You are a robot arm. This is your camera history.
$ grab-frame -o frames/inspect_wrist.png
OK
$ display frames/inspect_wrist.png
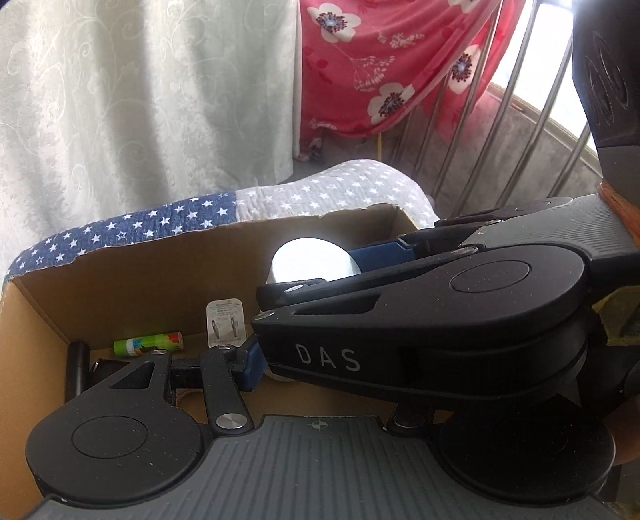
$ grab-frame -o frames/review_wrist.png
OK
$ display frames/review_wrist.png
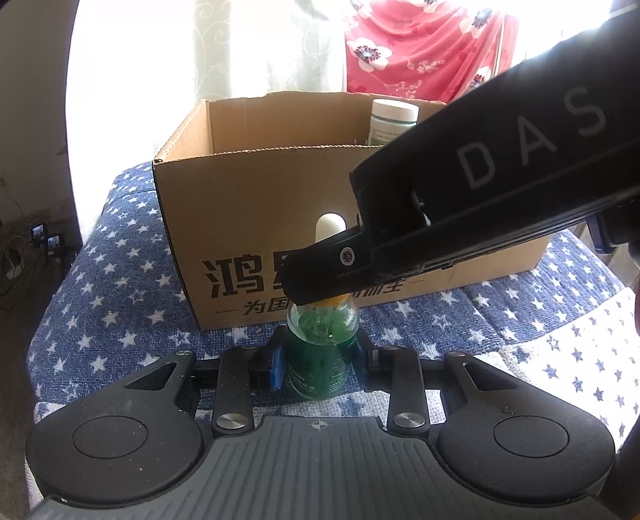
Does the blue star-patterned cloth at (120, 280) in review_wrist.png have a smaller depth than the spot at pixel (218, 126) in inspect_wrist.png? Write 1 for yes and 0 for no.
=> 1
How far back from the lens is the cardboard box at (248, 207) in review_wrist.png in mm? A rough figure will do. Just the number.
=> 131
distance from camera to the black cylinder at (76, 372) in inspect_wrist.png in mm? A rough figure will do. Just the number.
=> 177
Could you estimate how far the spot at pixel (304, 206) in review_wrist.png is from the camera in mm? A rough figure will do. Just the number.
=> 139
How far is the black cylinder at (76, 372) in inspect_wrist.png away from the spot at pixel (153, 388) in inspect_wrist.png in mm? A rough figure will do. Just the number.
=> 201
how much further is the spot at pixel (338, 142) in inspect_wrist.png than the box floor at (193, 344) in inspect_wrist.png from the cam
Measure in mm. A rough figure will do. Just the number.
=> 929
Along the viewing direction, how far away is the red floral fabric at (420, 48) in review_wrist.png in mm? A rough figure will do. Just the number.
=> 1004
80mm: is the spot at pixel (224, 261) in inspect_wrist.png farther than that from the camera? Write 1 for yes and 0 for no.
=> 1
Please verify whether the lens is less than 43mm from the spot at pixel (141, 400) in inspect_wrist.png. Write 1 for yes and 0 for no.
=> 0
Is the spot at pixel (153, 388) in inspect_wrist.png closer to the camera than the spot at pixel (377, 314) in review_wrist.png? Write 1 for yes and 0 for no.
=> 1
